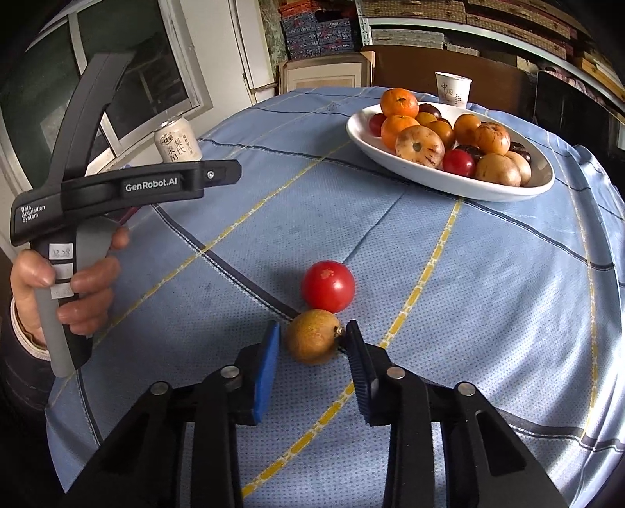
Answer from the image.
For the white dish at pixel (449, 183) to get to the brown fruit at pixel (311, 335), it must be dragged across the image to the left.
If the white dish at pixel (449, 183) were picked up and set down at the red fruit at pixel (327, 286), it would have traveled across the image to the left.
The vertical direction in the picture that takes the red fruit at pixel (327, 286) to the white dish at pixel (449, 183) is up.
